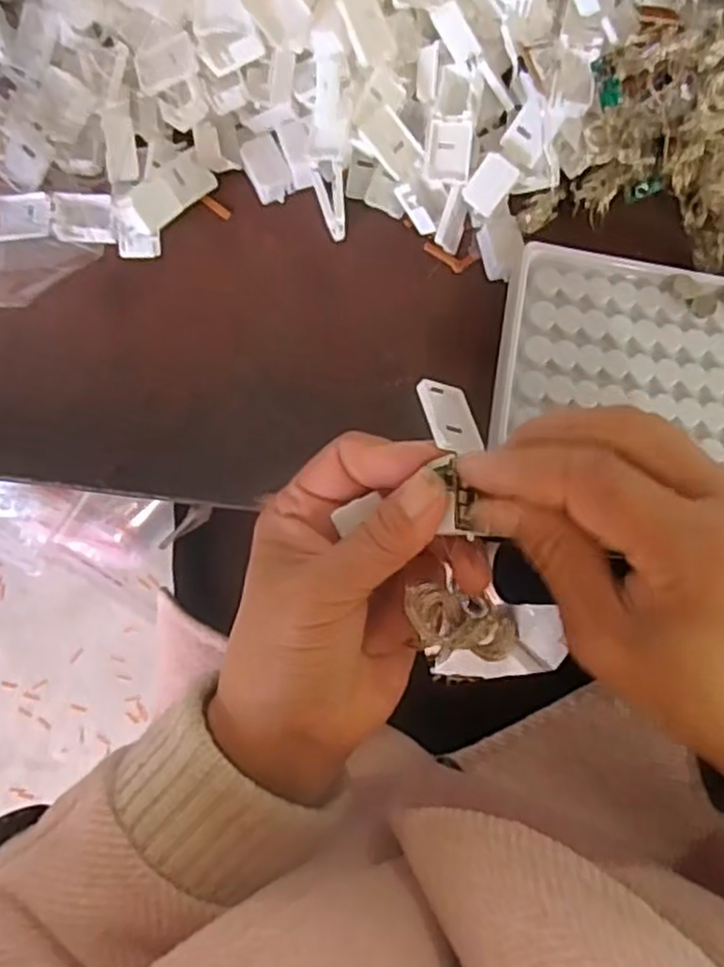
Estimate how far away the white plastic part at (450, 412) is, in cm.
25.6
